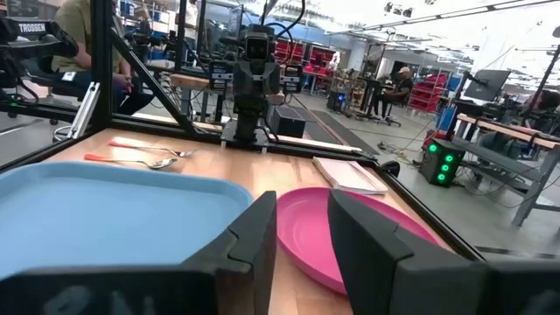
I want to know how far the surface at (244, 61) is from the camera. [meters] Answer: 0.54 meters
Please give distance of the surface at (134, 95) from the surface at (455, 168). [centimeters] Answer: 337 centimeters
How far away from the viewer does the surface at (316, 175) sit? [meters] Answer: 0.68 meters
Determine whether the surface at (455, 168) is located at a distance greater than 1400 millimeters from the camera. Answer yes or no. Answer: yes
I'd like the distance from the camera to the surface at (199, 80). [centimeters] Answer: 178 centimeters
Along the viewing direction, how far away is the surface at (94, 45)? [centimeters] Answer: 64 centimeters
